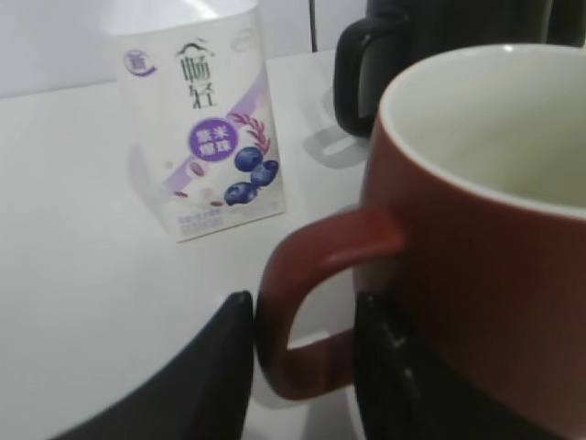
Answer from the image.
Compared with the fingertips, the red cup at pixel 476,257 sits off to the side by 3.5 centimetres to the right.
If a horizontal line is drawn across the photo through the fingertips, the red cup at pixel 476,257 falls above it.
